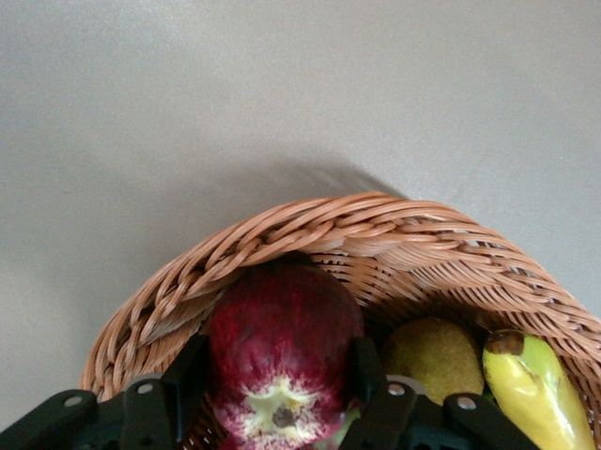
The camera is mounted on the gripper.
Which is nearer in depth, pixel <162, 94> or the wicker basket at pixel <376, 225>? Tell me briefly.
Looks like the wicker basket at pixel <376, 225>.
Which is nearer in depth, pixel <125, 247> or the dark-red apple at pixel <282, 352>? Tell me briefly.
Looks like the dark-red apple at pixel <282, 352>.
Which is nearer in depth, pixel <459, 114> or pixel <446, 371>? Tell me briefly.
Looks like pixel <446, 371>.
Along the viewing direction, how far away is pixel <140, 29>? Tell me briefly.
Approximately 6.8 inches.
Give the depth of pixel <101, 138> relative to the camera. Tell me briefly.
It's 7.2 inches away.
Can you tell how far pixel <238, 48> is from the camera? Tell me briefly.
7.1 inches or so.
